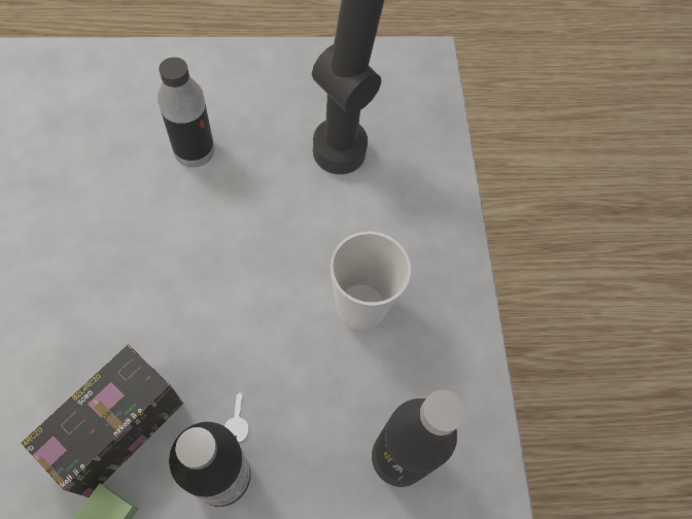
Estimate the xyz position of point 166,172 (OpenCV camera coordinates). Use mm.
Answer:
(-224, -108, 809)

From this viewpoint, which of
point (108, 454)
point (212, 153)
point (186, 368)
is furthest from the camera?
point (212, 153)

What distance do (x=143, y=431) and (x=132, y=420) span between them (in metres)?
0.05

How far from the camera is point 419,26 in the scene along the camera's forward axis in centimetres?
217.7

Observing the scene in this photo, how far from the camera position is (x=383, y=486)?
2.195 ft

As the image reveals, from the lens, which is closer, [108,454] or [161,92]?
[108,454]

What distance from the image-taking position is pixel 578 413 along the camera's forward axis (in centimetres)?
166.0

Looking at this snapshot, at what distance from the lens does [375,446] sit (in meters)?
0.65

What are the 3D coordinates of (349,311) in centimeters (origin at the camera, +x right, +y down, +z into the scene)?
(0.4, 5.4, 67.8)

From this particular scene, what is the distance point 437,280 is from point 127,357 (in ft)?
1.17

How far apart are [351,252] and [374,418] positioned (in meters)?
0.18

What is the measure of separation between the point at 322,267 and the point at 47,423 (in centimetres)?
33.3

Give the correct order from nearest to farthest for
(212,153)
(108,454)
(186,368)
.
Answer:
(108,454), (186,368), (212,153)

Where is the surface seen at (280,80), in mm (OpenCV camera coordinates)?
(-88, -241, 880)

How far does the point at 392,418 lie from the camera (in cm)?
55.6

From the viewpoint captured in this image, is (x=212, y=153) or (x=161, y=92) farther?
(x=212, y=153)

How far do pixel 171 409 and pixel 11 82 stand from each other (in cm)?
50.0

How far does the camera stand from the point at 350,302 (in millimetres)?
644

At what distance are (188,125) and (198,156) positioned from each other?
6.3cm

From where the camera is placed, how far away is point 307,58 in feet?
2.95

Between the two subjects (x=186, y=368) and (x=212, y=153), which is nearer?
(x=186, y=368)

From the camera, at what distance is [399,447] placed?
541mm

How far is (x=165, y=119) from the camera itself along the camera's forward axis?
0.74 m
